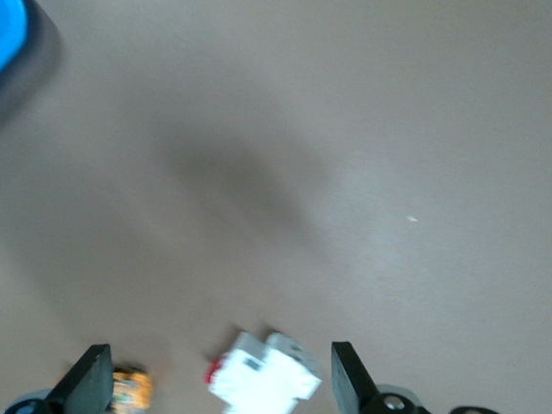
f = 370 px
| the white circuit breaker left-right relation to gripper | Right. |
| the white circuit breaker depth along approach from fingertips | 11.9 centimeters. |
